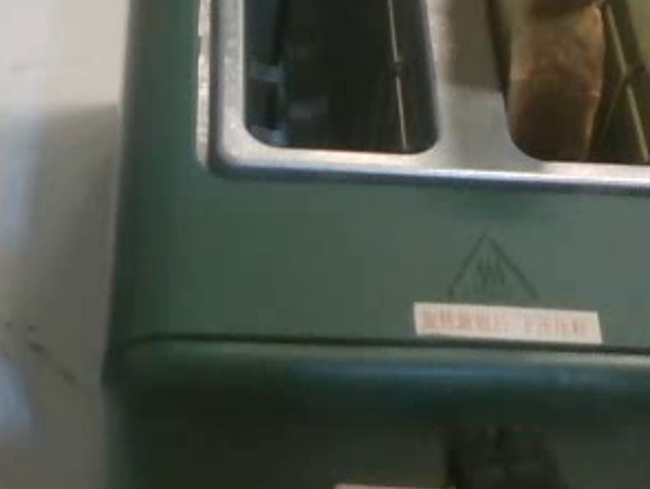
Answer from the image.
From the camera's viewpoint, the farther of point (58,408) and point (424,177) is point (58,408).
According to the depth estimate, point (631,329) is 21.5 centimeters from the camera.
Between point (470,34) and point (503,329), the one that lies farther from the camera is point (470,34).
